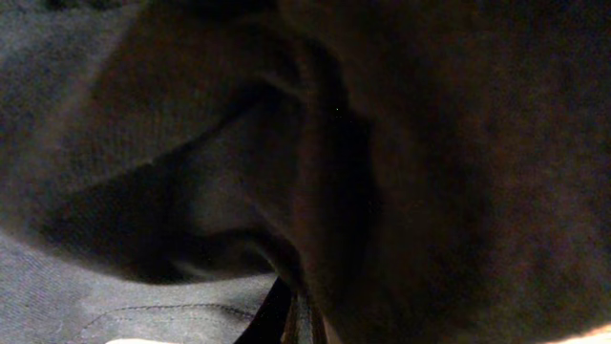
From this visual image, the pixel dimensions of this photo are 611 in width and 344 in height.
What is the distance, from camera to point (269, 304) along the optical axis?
6.8 centimetres

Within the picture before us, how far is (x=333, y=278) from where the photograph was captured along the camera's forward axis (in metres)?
0.091
